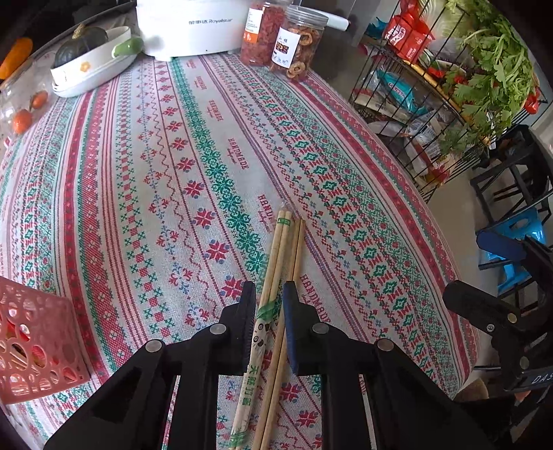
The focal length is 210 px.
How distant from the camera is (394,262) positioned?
171 mm

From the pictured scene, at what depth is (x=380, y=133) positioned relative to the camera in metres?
0.385

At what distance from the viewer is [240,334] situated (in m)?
0.078

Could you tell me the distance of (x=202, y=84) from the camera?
0.720ft

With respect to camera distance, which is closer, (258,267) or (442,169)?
(258,267)

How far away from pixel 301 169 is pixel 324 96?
0.163 meters

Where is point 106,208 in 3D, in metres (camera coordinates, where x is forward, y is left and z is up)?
(0.141, 0.139, 0.022)

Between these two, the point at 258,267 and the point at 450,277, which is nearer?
the point at 258,267

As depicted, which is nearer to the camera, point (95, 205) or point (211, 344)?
point (211, 344)

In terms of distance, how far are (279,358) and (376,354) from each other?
8.1cm

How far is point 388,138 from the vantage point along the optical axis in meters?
0.379

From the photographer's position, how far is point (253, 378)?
0.377 ft

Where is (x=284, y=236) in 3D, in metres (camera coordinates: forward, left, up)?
(0.159, -0.010, -0.002)

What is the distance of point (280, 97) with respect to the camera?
0.235 metres

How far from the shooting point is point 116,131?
169 mm

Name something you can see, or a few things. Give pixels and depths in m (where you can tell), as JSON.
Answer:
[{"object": "white cooker", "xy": [188, 25]}, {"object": "pink perforated utensil basket", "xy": [31, 350]}, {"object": "patterned tablecloth", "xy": [166, 166], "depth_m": 0.166}, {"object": "blue stool", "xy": [533, 223]}, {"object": "dark squash", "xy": [84, 44]}]

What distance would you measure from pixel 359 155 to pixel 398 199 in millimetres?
68

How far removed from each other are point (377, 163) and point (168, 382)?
265mm
